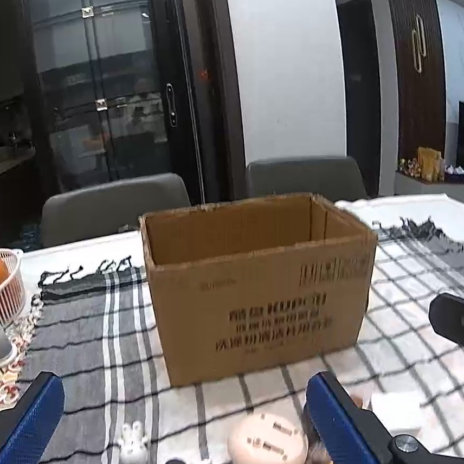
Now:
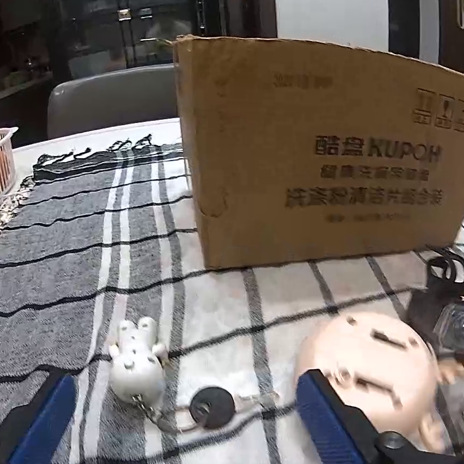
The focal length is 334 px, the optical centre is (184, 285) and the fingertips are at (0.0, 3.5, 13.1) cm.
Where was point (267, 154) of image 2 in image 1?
[200, 326]
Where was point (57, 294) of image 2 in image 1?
[79, 404]
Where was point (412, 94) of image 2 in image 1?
[297, 270]
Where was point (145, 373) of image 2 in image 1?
[138, 454]
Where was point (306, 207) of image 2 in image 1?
[230, 349]
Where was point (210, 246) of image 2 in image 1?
[171, 375]
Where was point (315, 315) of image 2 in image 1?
[238, 413]
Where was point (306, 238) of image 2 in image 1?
[233, 364]
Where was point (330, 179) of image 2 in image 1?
[243, 331]
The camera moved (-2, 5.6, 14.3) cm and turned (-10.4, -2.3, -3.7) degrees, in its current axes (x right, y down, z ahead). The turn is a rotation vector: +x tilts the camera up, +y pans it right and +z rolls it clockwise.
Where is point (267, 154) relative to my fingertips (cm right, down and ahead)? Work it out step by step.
In image 1: (200, 326)
Lens distortion: too large to triangulate
Depth by eye ≈ 17.2 cm
Right of the camera ≈ 4.6 cm
Down from the camera ≈ -7.3 cm
Offset = (right, down, depth) - fingertips = (4.6, -7.3, 17.2) - (0.0, 3.5, 13.1) = (4.6, -10.8, 4.1) cm
Would closing now pinch that exact spot? no
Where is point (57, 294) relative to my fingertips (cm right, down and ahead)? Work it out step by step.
In image 1: (79, 404)
Lens distortion: too large to triangulate
Depth by eye ≈ 23.0 cm
Right of the camera ≈ -9.2 cm
Down from the camera ≈ 0.6 cm
Offset = (right, down, depth) - fingertips = (-9.2, 0.6, 23.0) - (0.0, 3.5, 13.1) = (-9.2, -2.9, 9.9) cm
Would closing now pinch that exact spot? no
